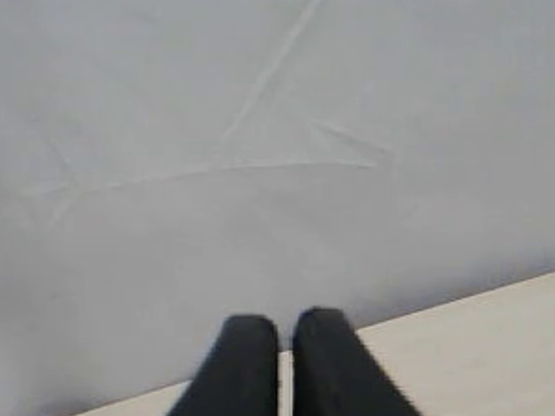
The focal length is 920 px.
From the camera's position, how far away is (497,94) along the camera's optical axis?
73.4cm

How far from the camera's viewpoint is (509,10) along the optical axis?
2.369ft

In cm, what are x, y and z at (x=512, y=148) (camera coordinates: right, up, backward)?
(18.8, 4.7, -74.3)

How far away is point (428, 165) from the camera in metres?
0.742

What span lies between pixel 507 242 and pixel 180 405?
69.4 cm

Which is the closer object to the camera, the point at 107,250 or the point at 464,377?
the point at 464,377

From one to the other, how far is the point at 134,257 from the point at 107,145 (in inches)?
3.68

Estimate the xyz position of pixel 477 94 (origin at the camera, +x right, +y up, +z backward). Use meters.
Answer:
(0.158, 0.090, -0.733)

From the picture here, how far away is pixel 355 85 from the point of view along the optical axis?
2.387 feet

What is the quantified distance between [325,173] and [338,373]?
64.5 centimetres

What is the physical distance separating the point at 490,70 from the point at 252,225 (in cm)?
22.5

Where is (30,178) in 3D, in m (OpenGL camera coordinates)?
(-0.196, 0.023, -0.730)

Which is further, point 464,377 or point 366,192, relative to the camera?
point 366,192

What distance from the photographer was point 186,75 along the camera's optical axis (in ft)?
2.363

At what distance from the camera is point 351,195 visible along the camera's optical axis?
74.5cm

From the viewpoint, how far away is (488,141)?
74.1cm

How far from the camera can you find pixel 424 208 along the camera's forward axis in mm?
749

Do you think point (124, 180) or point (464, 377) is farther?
point (124, 180)

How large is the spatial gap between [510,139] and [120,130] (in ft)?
1.018

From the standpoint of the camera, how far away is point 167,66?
71.8 centimetres

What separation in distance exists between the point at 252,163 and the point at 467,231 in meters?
0.183
